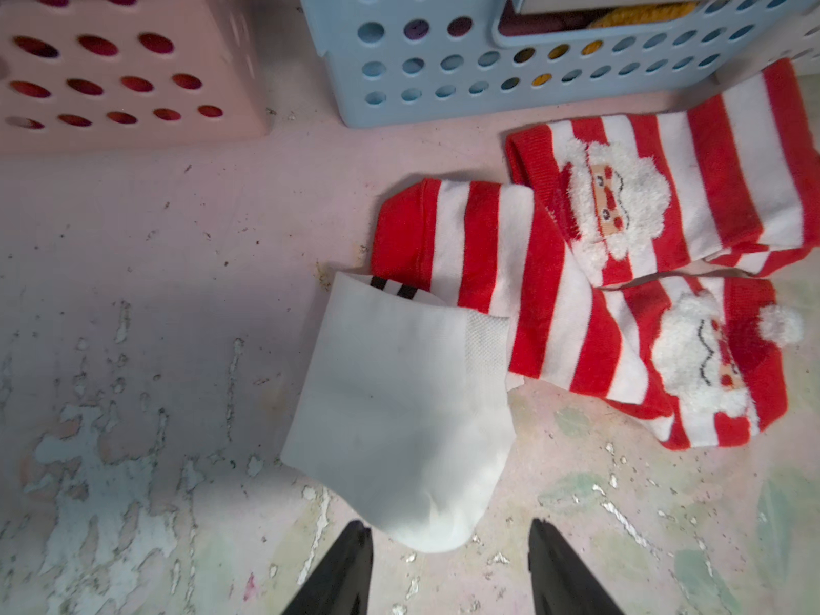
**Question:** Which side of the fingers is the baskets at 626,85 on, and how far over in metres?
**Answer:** right by 0.083m

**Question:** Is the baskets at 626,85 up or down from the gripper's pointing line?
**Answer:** up

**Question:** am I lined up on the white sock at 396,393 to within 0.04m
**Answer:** yes

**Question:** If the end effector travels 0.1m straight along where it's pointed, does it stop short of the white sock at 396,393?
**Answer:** no

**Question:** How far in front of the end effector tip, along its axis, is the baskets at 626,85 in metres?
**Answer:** about 0.133m

